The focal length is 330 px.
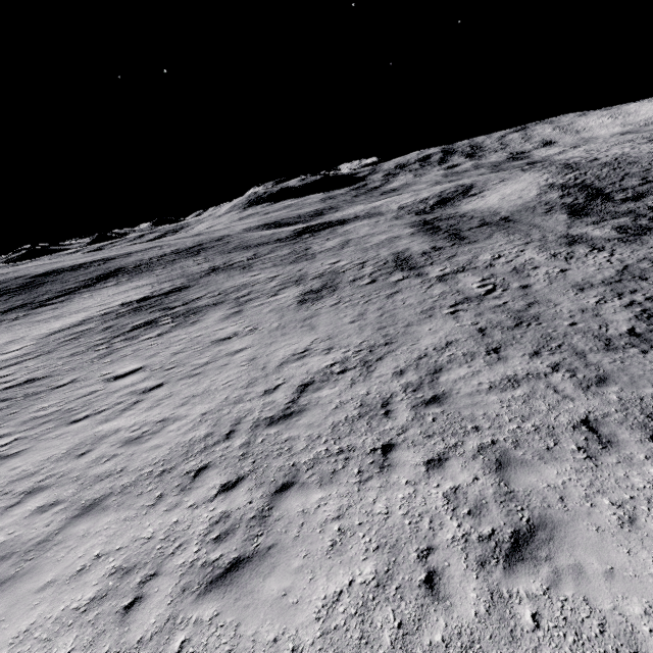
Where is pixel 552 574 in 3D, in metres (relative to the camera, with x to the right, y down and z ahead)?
(2.81, 3.09, 4.06)

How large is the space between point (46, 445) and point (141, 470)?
451 centimetres

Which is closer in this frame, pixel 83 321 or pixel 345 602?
pixel 345 602

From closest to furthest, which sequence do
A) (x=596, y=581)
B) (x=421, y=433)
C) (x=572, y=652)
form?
1. (x=572, y=652)
2. (x=596, y=581)
3. (x=421, y=433)

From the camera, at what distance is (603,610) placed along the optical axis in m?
3.62

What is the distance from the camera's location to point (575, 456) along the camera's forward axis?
5914 millimetres

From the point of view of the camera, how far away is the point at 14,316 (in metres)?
33.8

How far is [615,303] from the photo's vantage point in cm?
1257

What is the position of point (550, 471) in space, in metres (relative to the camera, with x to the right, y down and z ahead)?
(3.89, 2.52, 5.66)

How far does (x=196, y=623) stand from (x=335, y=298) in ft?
55.9

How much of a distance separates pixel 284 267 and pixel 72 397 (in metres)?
21.5

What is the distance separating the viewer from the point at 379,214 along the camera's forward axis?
56.3 m

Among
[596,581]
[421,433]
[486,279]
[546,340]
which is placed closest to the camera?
[596,581]

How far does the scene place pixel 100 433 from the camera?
986 cm

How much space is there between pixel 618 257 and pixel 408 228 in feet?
73.8

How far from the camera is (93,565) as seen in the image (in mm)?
5309

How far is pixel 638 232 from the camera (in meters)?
21.9

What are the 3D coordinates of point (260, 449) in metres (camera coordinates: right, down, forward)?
(-1.54, 2.88, 7.64)

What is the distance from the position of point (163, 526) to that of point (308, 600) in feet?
10.4

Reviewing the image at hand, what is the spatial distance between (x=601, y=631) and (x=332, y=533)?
329cm

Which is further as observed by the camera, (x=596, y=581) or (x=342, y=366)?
(x=342, y=366)

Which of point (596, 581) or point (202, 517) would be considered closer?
point (596, 581)

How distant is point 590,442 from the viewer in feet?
20.3
